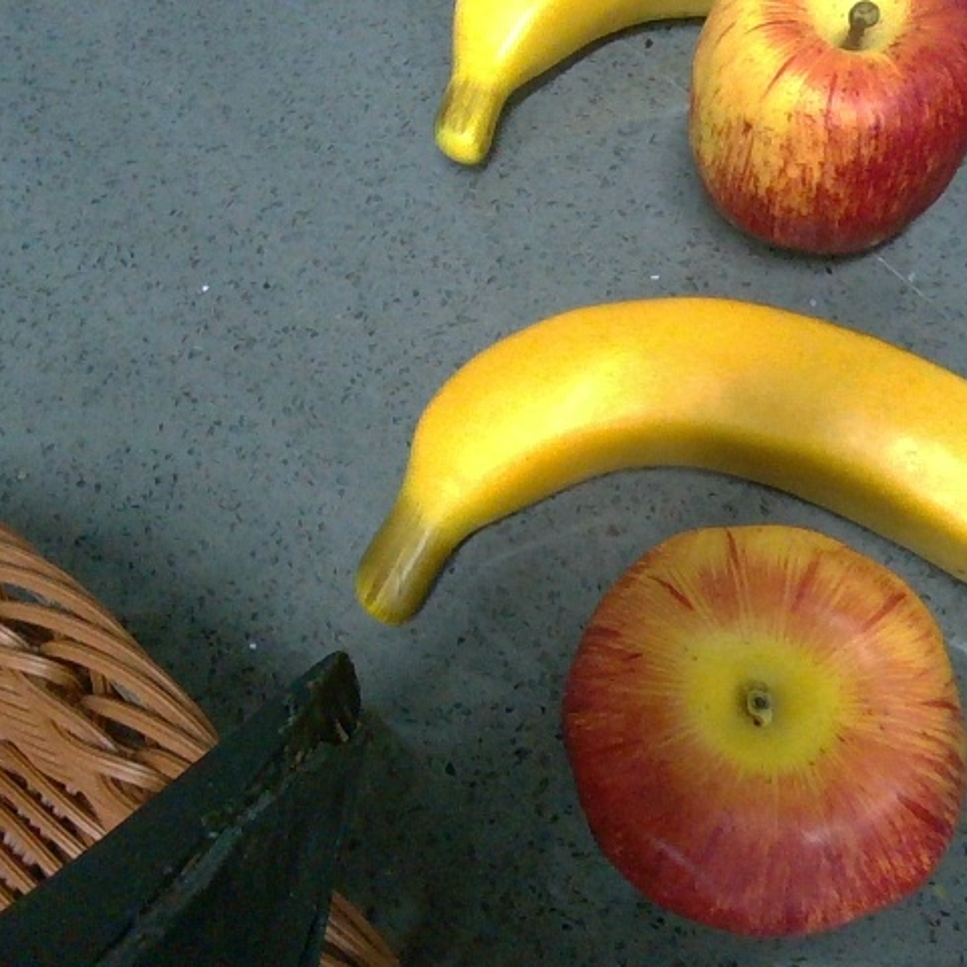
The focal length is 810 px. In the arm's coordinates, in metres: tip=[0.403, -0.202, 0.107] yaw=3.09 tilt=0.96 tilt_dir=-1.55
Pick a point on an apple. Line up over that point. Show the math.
Apple: pixel (764, 736)
Going straight down, the gripper lands at: (676, 699)
Offset right in the image ≈ 0.013 m
Offset up in the image ≈ -0.005 m
Image right, in the arm's axes = (cos(yaw), sin(yaw)) = (cos(3.09), sin(3.09)) = (-0.999, 0.052)
Image up, in the arm's axes = (-sin(yaw), cos(yaw)) = (-0.052, -0.999)
Move = offset right * image right + offset up * image up = 0.013 * (-0.999, 0.052) + (-0.005) * (-0.052, -0.999) = (-0.013, 0.006) m
New position = tip + move = (0.403, -0.202) + (-0.013, 0.006) = (0.390, -0.196) m
Length of the move = sqrt((-0.013)^2 + 0.006^2) = 0.014 m
Lined up before the move (within 0.02 m)? 0.014 < 0.02, so yes
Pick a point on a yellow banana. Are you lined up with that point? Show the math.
Yellow banana: pixel (788, 401)
Going straight down, the gripper lands at: (676, 699)
Offset right in the image ≈ 0.026 m
Offset up in the image ≈ 0.068 m
Image right, in the arm's axes = (cos(yaw), sin(yaw)) = (cos(3.09), sin(3.09)) = (-0.999, 0.052)
Image up, in the arm's axes = (-sin(yaw), cos(yaw)) = (-0.052, -0.999)
Move = offset right * image right + offset up * image up = 0.026 * (-0.999, 0.052) + 0.068 * (-0.052, -0.999) = (-0.030, -0.067) m
New position = tip + move = (0.403, -0.202) + (-0.030, -0.067) = (0.373, -0.269) m
Length of the move = sqrt((-0.030)^2 + (-0.067)^2) = 0.073 m
Lined up (within 0.02 m)? 0.073 >= 0.02, so no
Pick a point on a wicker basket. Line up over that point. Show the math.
Wicker basket: pixel (75, 726)
Going straight down, the gripper lands at: (676, 699)
Offset right in the image ≈ -0.093 m
Offset up in the image ≈ -0.006 m
Image right, in the arm's axes = (cos(yaw), sin(yaw)) = (cos(3.09), sin(3.09)) = (-0.999, 0.052)
Image up, in the arm's axes = (-sin(yaw), cos(yaw)) = (-0.052, -0.999)
Move = offset right * image right + offset up * image up = -0.093 * (-0.999, 0.052) + (-0.006) * (-0.052, -0.999) = (0.093, 0.001) m
New position = tip + move = (0.403, -0.202) + (0.093, 0.001) = (0.496, -0.201) m
Length of the move = sqrt(0.093^2 + 0.001^2) = 0.093 m
Lined up before the move (within 0.02 m)? 0.093 >= 0.02, so no
